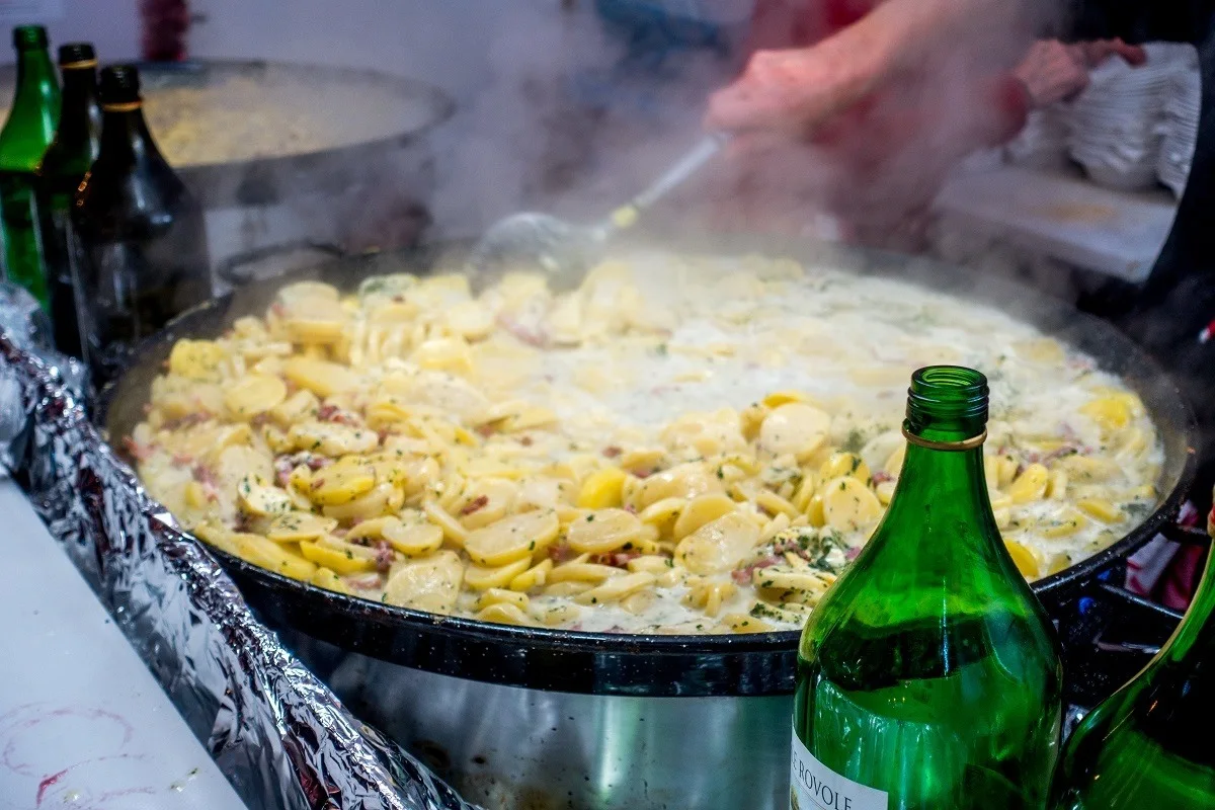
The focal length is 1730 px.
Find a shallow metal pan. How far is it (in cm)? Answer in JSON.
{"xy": [651, 656], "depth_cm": 101.5}
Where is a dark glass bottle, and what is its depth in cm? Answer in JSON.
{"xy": [133, 233], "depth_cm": 147.3}
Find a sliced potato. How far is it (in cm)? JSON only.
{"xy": [511, 538], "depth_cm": 119.2}
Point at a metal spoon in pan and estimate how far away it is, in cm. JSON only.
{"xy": [573, 238], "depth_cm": 171.4}
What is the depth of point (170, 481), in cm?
131.7
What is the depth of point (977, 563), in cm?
90.5
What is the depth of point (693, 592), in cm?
115.2
